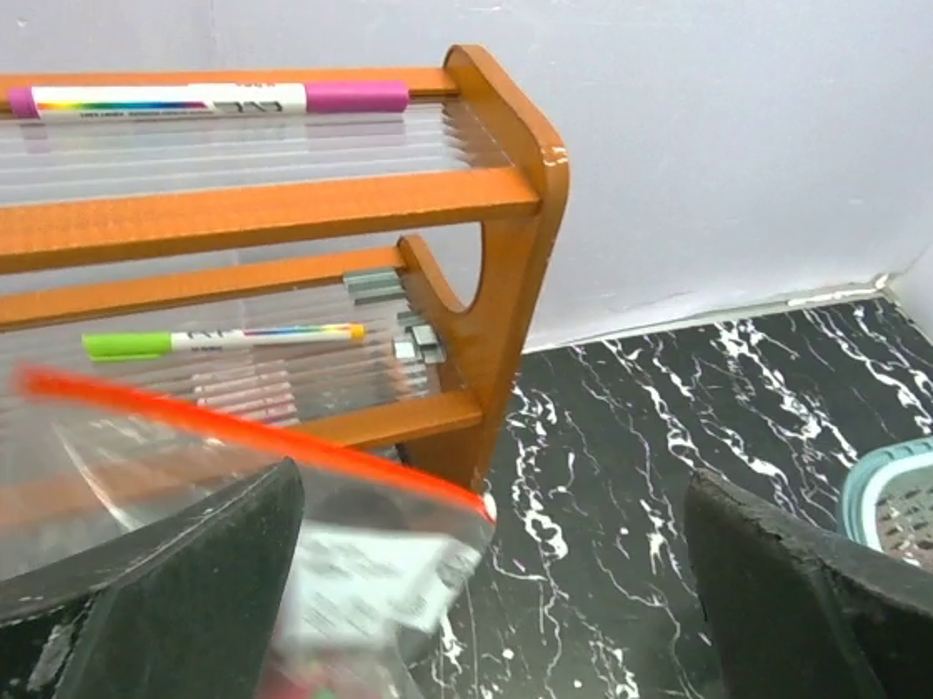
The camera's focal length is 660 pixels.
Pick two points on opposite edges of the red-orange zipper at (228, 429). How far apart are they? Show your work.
Real span: about 23.5 cm
Edges: (24, 372), (484, 502)
Span in the image = sqrt((484 - 24)^2 + (502 - 372)^2) = 478 px
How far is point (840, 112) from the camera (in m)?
0.57
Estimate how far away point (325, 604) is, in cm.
29.7
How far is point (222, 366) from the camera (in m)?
0.34
